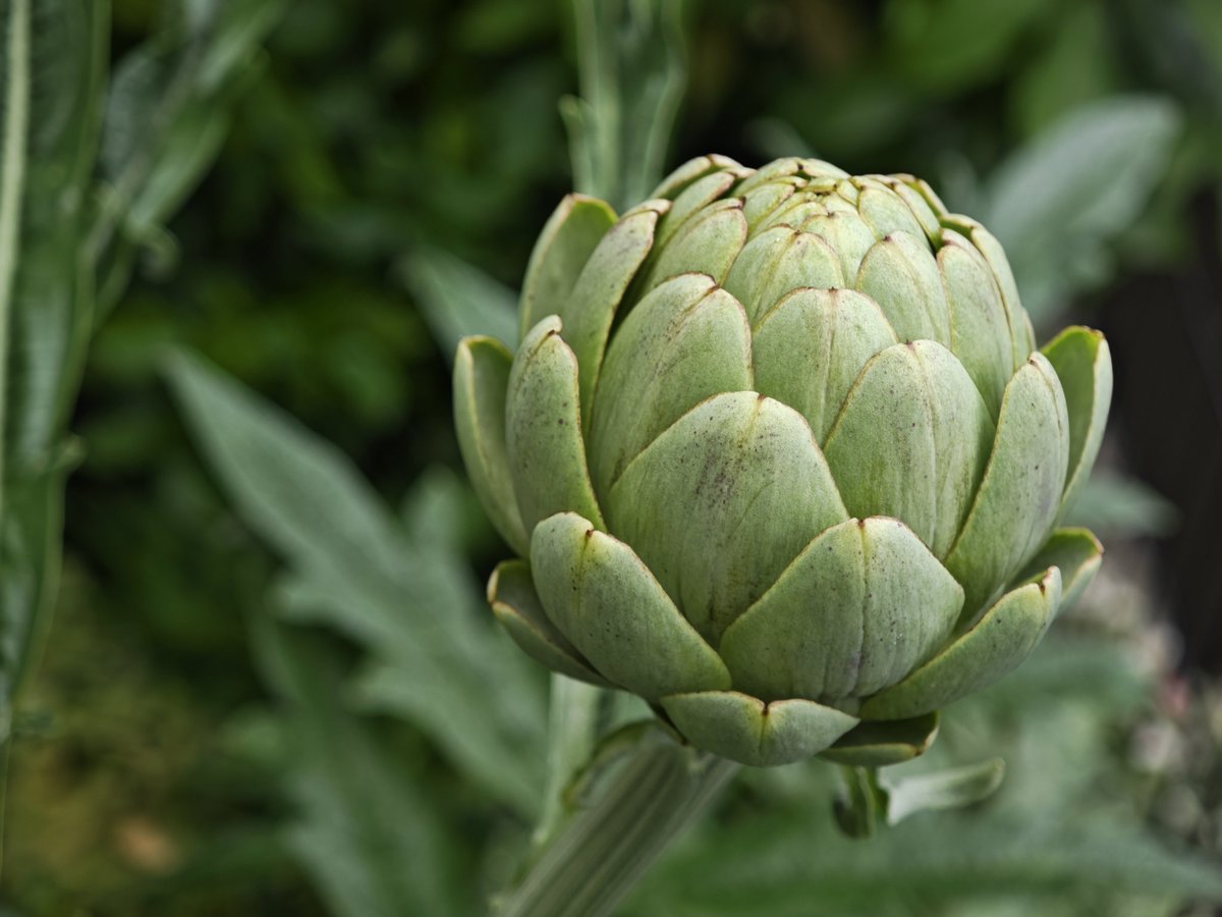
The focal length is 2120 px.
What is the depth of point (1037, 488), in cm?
29.8
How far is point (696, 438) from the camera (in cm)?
29.0
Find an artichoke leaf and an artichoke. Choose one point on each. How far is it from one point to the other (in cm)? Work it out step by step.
Artichoke leaf: at (1014, 484), depth ≈ 29.5 cm
Artichoke: at (782, 460), depth ≈ 28.7 cm
Gap across the image ≈ 3.3 cm
Depth gap = 29.5 - 28.7 = 0.8 cm
Straight-line distance = √(gap across the image² + depth gap²) = √(3.3² + 0.8²) = 3.4 cm
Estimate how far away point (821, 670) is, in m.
0.292
